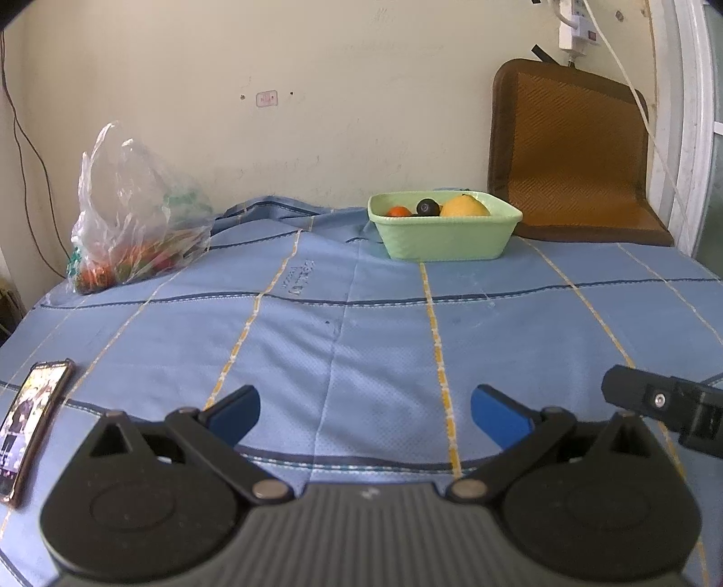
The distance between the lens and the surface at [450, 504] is 2.1in.
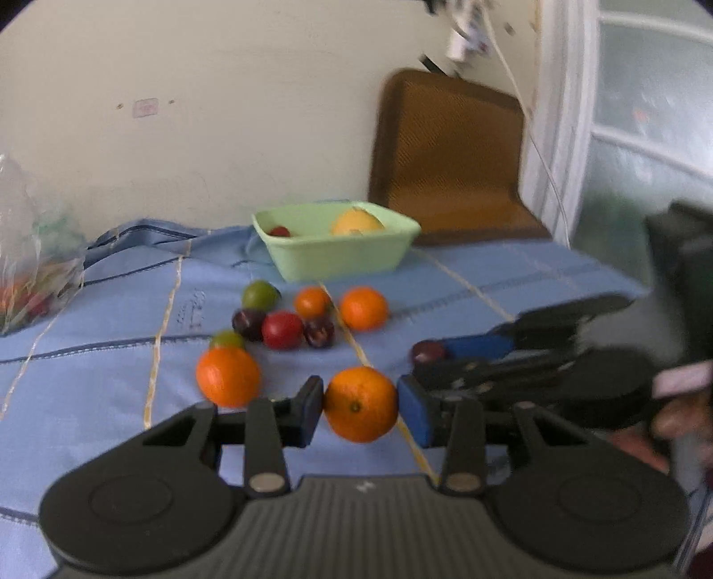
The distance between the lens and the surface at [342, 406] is 5.2in.
